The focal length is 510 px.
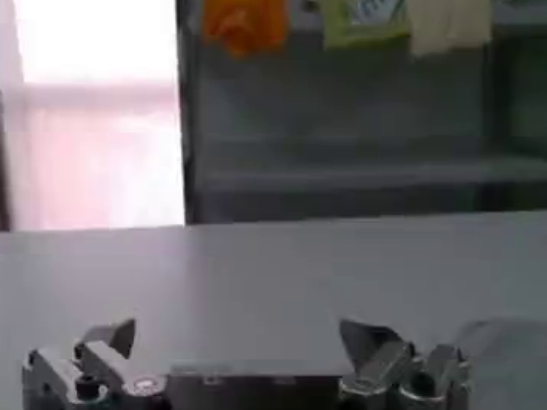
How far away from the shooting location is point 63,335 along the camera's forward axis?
378 millimetres

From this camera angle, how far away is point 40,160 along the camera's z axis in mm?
1680

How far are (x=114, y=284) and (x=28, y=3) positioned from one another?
1.455 meters

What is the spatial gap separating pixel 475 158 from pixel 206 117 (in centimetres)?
73.5

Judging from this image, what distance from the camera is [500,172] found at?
4.186ft

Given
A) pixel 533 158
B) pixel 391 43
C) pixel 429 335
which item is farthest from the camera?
pixel 533 158

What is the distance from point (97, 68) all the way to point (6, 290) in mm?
1330

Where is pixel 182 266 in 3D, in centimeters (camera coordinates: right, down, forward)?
(-9.5, 6.3, 51.4)

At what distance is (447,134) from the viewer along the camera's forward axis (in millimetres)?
1633

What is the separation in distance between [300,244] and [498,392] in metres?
0.280

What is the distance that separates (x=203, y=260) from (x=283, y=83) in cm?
106.6

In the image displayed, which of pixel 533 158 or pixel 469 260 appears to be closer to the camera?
pixel 469 260

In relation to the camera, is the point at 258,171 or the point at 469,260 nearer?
the point at 469,260

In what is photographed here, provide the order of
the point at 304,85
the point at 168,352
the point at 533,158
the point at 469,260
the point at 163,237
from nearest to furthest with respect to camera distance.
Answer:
1. the point at 168,352
2. the point at 469,260
3. the point at 163,237
4. the point at 533,158
5. the point at 304,85

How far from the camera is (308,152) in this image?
4.593ft

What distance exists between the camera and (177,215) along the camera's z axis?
1763 millimetres

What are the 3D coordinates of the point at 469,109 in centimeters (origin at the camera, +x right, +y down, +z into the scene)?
(58.5, -28.9, 162.2)

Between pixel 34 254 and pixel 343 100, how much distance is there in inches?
46.24

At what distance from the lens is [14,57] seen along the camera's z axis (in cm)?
158.7

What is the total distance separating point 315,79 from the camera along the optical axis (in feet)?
4.995

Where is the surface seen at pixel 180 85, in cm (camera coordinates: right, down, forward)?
(-27.6, -35.1, 146.6)

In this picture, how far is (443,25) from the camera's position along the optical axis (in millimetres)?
1165
